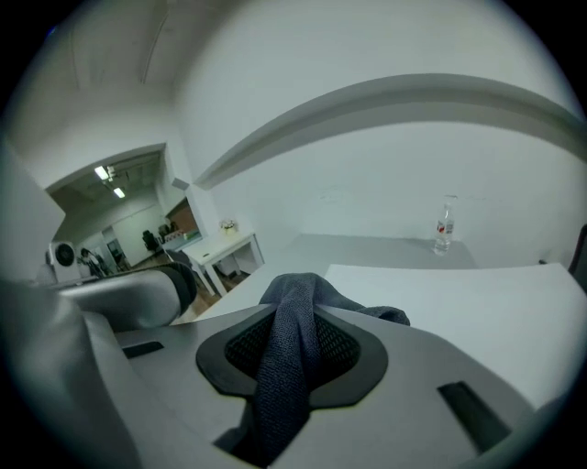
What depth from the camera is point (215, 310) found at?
476 mm

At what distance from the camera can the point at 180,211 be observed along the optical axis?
3236 millimetres

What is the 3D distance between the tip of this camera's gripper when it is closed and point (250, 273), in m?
1.93

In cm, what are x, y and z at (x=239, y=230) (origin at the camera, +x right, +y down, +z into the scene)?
(-64.1, -7.9, 155.7)

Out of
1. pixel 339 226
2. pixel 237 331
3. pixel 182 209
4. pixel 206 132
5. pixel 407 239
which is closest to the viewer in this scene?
pixel 237 331

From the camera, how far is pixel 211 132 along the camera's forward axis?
917 mm

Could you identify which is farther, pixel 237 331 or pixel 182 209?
pixel 182 209

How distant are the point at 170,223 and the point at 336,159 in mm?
5989

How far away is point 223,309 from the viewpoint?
47.7 cm

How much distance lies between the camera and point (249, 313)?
3.40 inches

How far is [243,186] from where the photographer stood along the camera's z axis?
3.934ft

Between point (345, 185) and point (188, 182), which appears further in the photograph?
point (188, 182)

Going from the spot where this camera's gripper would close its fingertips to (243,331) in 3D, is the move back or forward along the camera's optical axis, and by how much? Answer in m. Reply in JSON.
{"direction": "back", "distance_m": 0.041}

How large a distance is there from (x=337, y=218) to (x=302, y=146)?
491mm

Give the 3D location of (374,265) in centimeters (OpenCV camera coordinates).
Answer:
(34.4, 12.1, 54.1)

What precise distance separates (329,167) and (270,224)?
2.330ft

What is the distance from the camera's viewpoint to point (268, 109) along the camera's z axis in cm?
58.8

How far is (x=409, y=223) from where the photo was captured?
0.59 meters

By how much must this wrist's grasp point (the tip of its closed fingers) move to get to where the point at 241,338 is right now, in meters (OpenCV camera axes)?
(-0.022, 0.002, -0.044)

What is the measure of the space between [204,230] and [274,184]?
57.79 inches

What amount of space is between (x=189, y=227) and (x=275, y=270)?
389.7cm

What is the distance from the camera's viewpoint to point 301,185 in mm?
870

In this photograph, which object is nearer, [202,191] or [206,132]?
[206,132]

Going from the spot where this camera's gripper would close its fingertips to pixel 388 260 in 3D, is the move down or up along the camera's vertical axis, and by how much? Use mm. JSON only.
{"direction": "down", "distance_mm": 50}

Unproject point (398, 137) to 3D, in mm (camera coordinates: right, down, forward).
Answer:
(473, -454, 462)

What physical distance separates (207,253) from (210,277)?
0.23m

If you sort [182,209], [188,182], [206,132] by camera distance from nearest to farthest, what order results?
1. [206,132]
2. [188,182]
3. [182,209]
